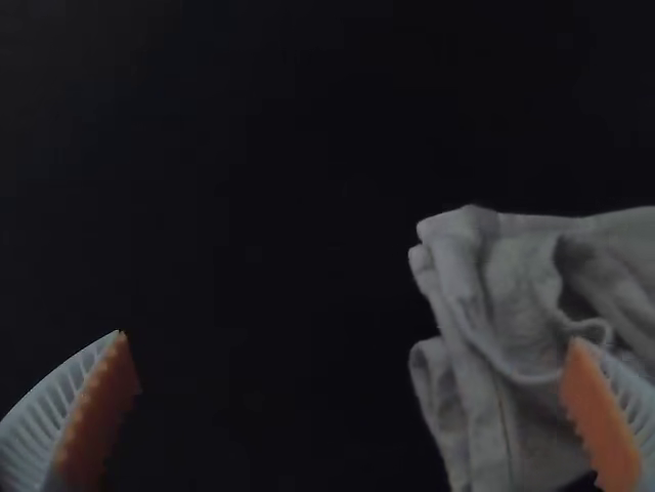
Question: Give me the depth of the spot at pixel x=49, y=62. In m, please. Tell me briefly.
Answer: It's about 0.271 m away.

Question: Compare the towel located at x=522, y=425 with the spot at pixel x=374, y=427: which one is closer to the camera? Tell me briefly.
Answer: The towel located at x=522, y=425 is nearer the lens.

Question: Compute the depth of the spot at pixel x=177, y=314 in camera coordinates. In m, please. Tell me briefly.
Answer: Estimated at 0.215 m.

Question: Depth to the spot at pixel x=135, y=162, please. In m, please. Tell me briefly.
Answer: Roughly 0.246 m.

